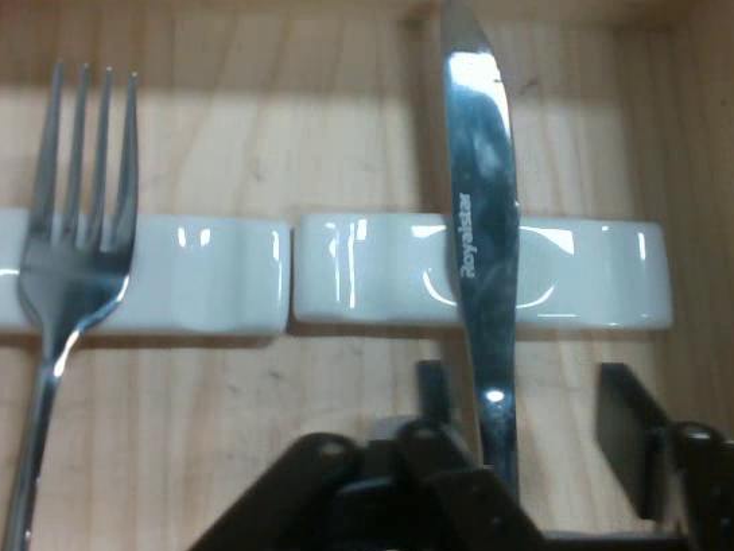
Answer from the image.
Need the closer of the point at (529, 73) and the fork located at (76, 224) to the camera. The fork located at (76, 224)
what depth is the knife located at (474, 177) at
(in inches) 9.7in
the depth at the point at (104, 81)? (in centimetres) 24.6cm
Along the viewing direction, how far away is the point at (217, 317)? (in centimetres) 22.8cm
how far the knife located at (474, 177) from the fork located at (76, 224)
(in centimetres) 11.5cm
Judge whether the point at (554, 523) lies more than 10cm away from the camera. Yep
